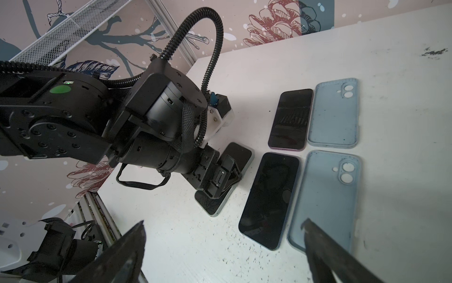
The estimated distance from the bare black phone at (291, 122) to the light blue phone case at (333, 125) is 7.4 centimeters.
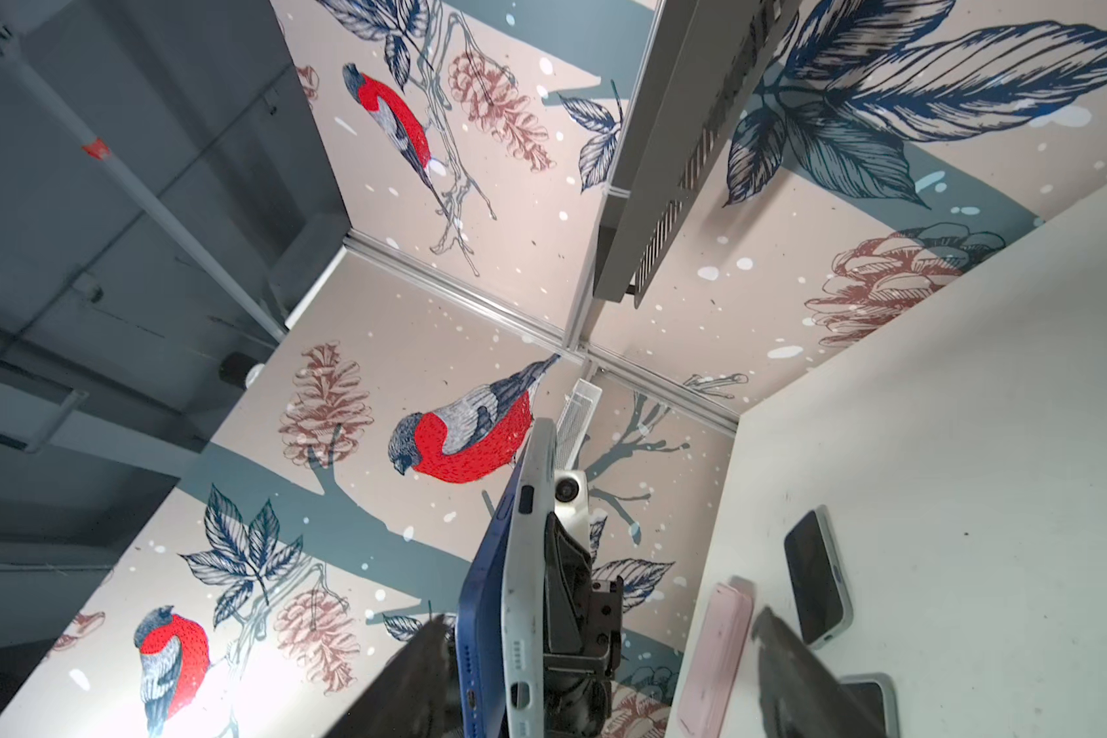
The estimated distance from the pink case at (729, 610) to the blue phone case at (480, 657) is 60.8 centimeters.
